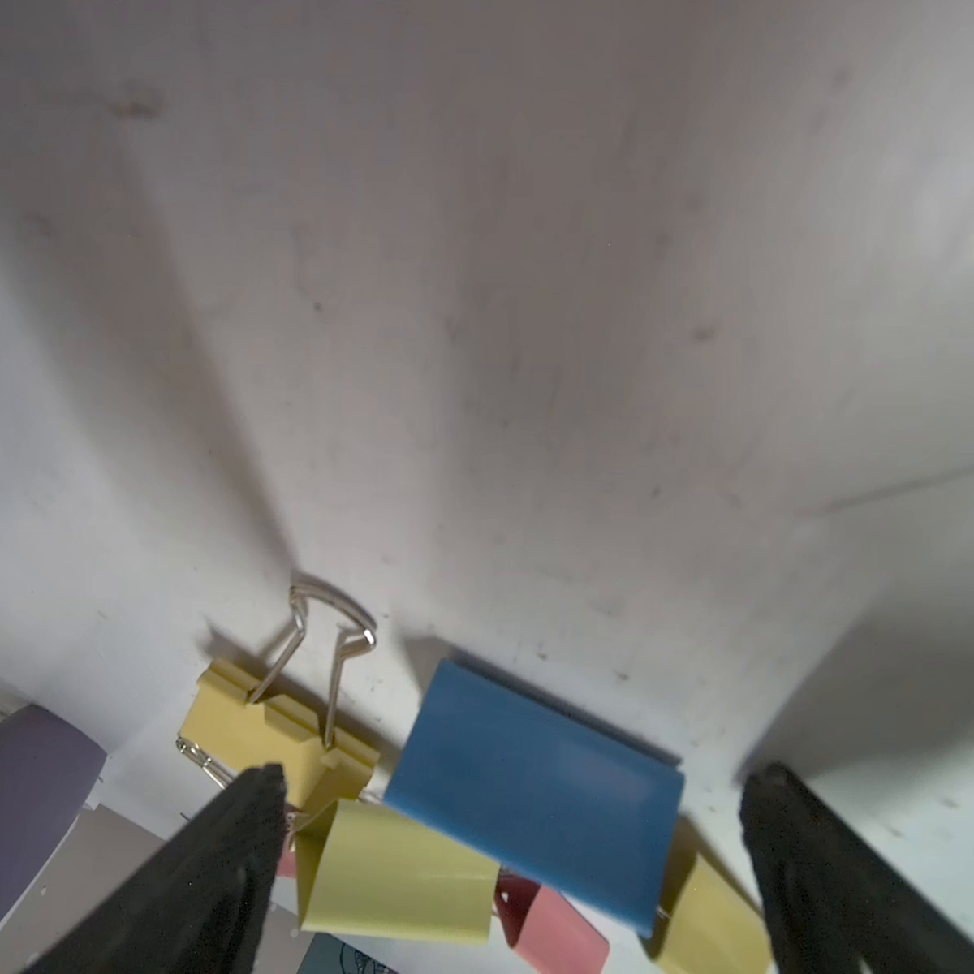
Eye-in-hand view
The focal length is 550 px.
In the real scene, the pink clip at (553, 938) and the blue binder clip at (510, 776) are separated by 0.118m, point to point.
